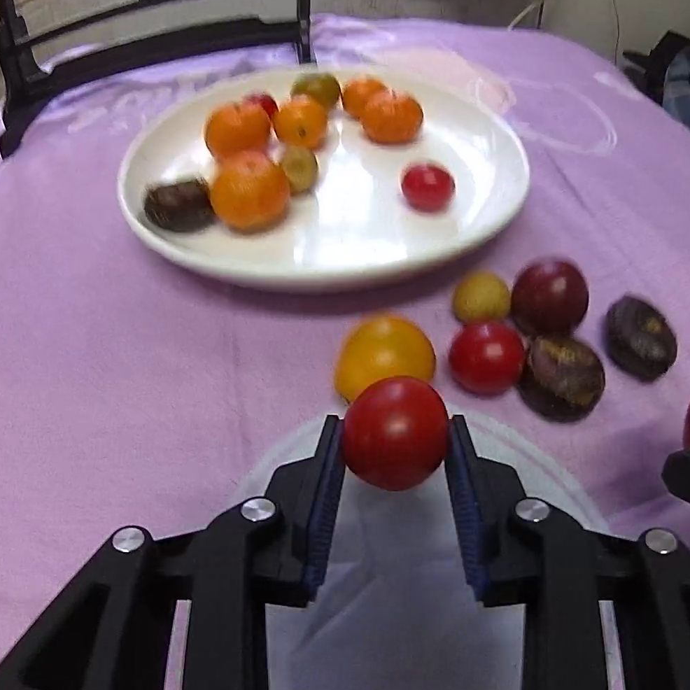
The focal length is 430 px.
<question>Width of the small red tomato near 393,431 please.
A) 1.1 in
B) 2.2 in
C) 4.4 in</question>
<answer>A</answer>
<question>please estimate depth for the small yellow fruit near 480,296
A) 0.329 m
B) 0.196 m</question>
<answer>B</answer>
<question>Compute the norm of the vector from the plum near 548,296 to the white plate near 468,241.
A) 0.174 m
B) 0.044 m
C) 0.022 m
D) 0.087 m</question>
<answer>B</answer>
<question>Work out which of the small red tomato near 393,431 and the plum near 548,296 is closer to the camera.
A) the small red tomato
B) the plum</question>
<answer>A</answer>
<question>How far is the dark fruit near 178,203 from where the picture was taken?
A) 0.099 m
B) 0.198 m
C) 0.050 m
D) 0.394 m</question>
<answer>B</answer>
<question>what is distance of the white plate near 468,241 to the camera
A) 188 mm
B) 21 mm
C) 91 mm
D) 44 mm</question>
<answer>A</answer>
